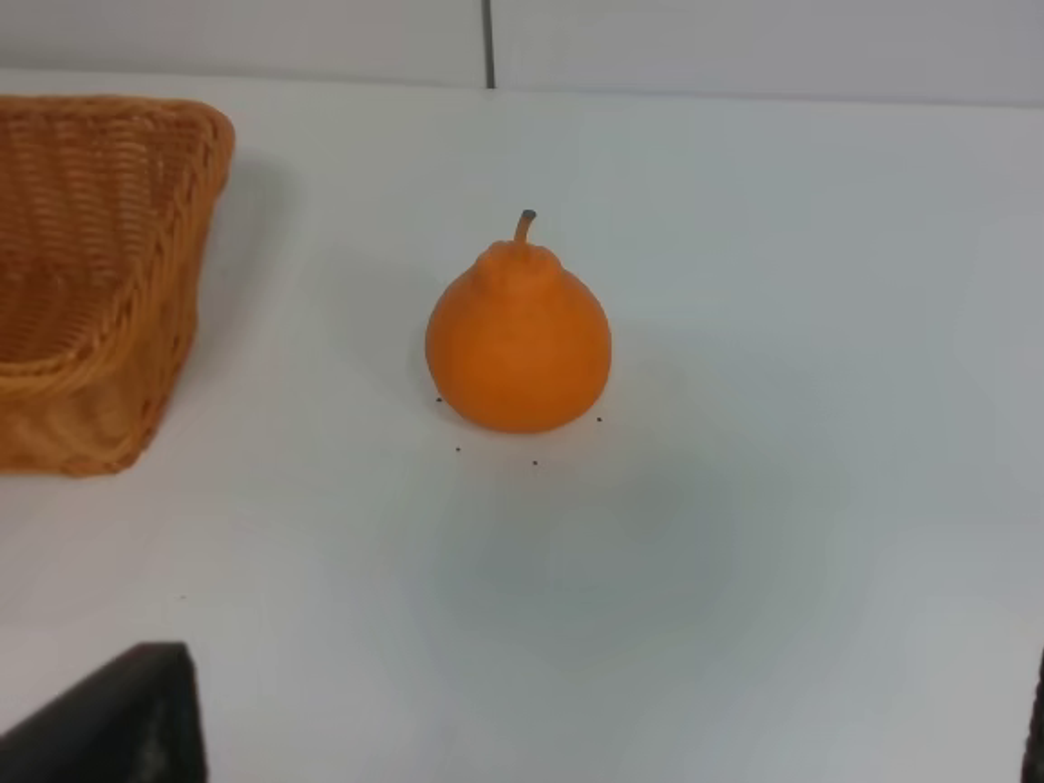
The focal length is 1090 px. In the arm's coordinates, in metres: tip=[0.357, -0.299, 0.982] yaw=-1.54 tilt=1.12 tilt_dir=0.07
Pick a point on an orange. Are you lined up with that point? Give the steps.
Orange: at (522, 337)
Where the gripper would land if lowered vertically: below the image
Error right in the image ≈ -0.042 m
Error up in the image ≈ 0.280 m
Image right, in the arm's axes = (cos(yaw), sin(yaw)) = (cos(-1.54), sin(-1.54)) = (0.031, -1.000)
Image up, in the arm's axes = (-sin(yaw), cos(yaw)) = (1.000, 0.031)
Move = error right · image right + error up · image up = -0.042 · (0.031, -1.000) + 0.280 · (1.000, 0.031) = (0.279, 0.051) m
New position = tip + move = (0.357, -0.299) + (0.279, 0.051) = (0.636, -0.248) m
Distance to move = √(0.279² + 0.051²) = 0.284 m
Lined up (within 0.02 m)? 0.284 ≥ 0.02, so no
